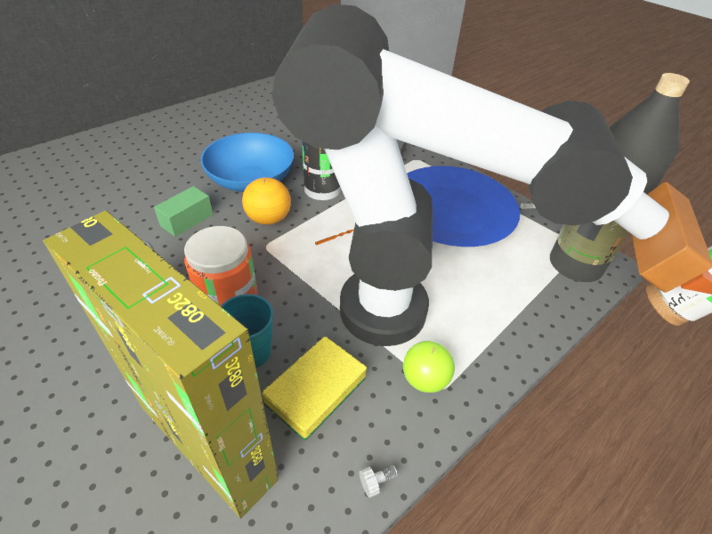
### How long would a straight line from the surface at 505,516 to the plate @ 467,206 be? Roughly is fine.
approximately 74 cm

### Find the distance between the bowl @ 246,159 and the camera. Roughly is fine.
approximately 94 cm

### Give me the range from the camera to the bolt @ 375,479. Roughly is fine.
approximately 49 cm

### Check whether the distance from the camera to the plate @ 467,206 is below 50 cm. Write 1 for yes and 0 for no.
0

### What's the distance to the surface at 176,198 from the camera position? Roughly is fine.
approximately 78 cm

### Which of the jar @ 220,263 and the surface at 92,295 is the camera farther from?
the jar @ 220,263

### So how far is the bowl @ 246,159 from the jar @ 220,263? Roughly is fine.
approximately 41 cm

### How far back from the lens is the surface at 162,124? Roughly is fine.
approximately 104 cm

